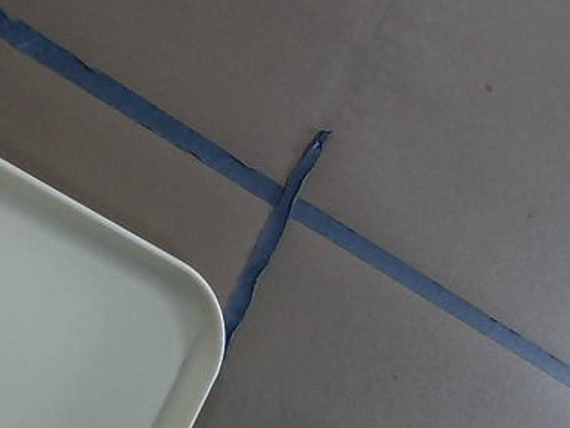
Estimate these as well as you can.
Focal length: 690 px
The spot at (145,22) — depth? I need it in mm. Just the number.
Answer:
275
The spot at (87,191) — depth? I need it in mm. Just the number.
Answer:
262
The spot at (364,213) — depth? I need it in mm. Just the number.
Answer:
325
The spot at (145,294) — depth? I need it in mm. Just the number.
Answer:
270
The spot at (245,195) — depth? I need it in mm. Just the number.
Answer:
295
